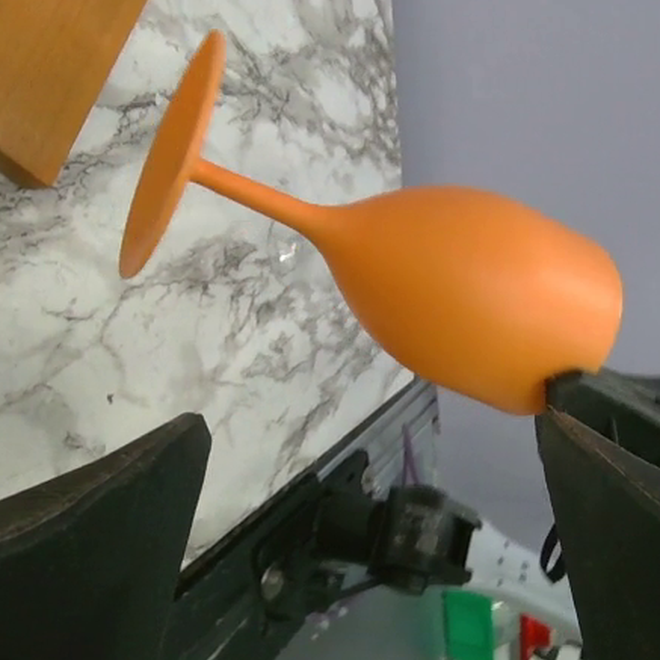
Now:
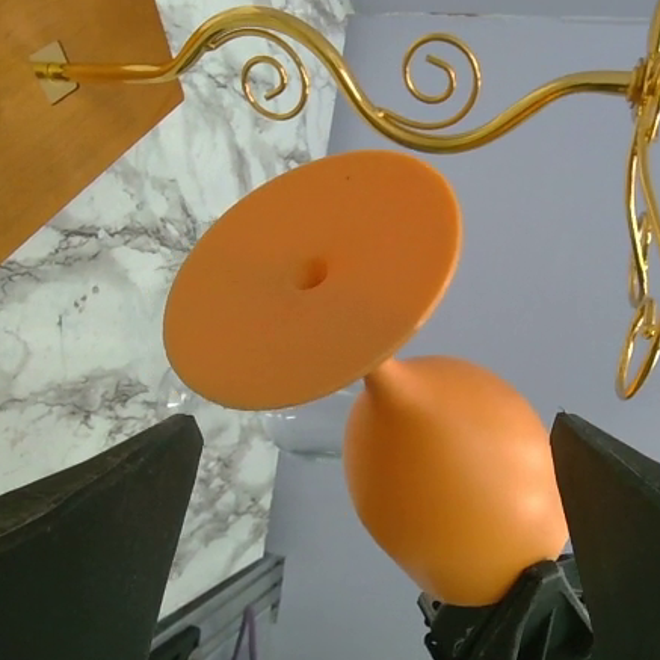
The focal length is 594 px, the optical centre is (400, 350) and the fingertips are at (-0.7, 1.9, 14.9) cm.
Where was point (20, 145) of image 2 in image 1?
[33, 25]
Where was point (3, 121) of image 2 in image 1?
[5, 1]
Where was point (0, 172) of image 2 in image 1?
[28, 63]
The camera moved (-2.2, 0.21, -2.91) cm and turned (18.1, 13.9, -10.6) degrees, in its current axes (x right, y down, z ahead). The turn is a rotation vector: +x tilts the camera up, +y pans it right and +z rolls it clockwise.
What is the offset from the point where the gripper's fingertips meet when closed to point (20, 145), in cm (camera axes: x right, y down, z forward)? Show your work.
Match in image 1: (33, 25)
Lens distortion: small
With the camera's turn undone = (33, 25) rotated by (-18.1, -13.9, 10.6) degrees = (-73, 130)
Disparity in x = -73 - 20 = -93 px
Pixels from centre = -73 - 400 = -473 px
Depth = (focal length * move right - pixels from centre * move ahead) / disparity = (594 * (-2.2) - (-473) * (-2.91)) / (-93) = (-1306.8 - 1376.43) / (-93) = -2683.23 / (-93) = 28.9 cm
Right of the camera ≈ -18.8 cm
Down from the camera ≈ -10.1 cm
Offset = (right, down, depth) - fingertips = (-18.8, -10.1, 28.9) - (-0.7, 1.9, 14.9) = (-18.1, -12.0, 14.0) cm
Between the fingers? no
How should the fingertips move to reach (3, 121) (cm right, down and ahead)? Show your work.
Match in image 1: (5, 1)
Lens distortion: small
With the camera's turn undone = (5, 1) rotated by (-18.1, -13.9, 10.6) degrees = (-95, 101)
Disparity in x = -95 - 3 = -98 px
Pixels from centre = -95 - 400 = -495 px
Depth = (focal length * move right - pixels from centre * move ahead) / disparity = (594 * (-2.2) - (-495) * (-2.91)) / (-98) = (-1306.8 - 1440.45) / (-98) = -2747.25 / (-98) = 28.0 cm
Right of the camera ≈ -19.0 cm
Down from the camera ≈ -11.0 cm
Offset = (right, down, depth) - fingertips = (-19.0, -11.0, 28.0) - (-0.7, 1.9, 14.9) = (-18.3, -12.9, 13.1) cm
Between the fingers? no
